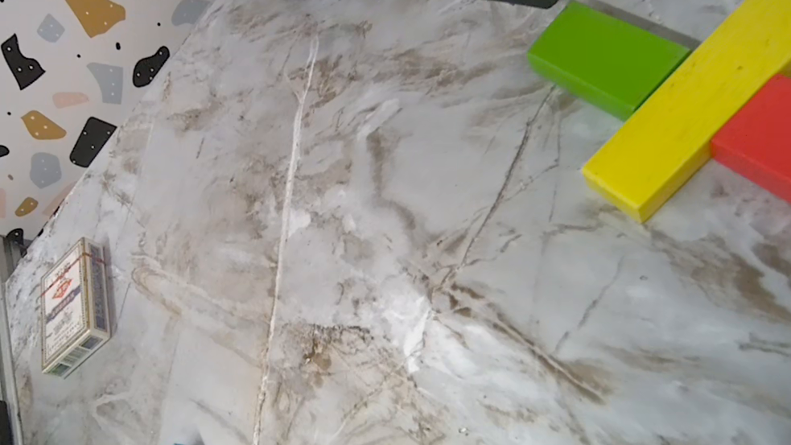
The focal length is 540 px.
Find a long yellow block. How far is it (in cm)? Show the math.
Pixel: (776, 31)
Opposite edges: (682, 62), (734, 114)
Span in pixels = √((734 − 682)² + (114 − 62)²) = 74 px
Actual span ≈ 2.7 cm
Distance from the camera = focal length × actual span / span in pixels = 540 × 2.7 / 74 = 19.7 cm
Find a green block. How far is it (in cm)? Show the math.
Pixel: (610, 61)
Opposite edges: (546, 29), (658, 85)
Span in pixels = √((658 − 546)² + (85 − 29)²) = 125 px
Actual span ≈ 5.7 cm
Distance from the camera = focal length × actual span / span in pixels = 540 × 5.7 / 125 = 24.6 cm
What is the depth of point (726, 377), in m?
0.18
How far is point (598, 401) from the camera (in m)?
0.20
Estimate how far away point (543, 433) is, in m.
0.21
